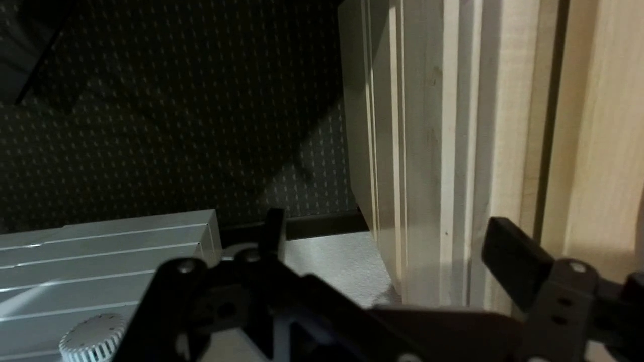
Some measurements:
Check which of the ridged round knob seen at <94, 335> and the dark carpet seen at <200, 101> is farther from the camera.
The dark carpet
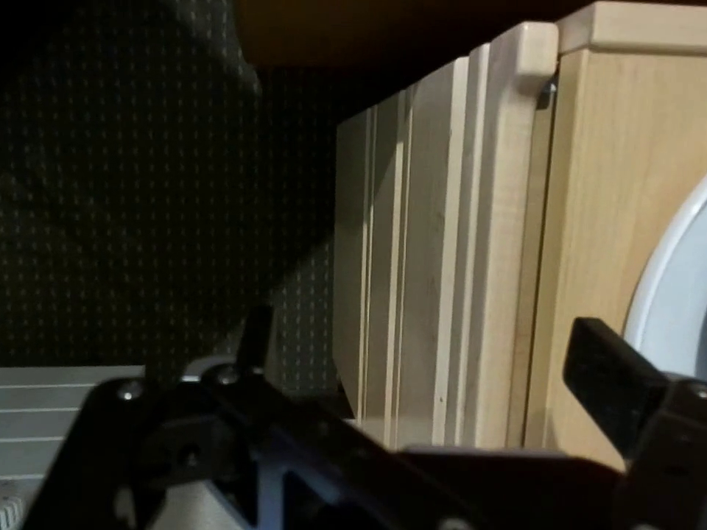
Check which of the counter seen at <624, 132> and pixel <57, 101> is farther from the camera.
Pixel <57, 101>
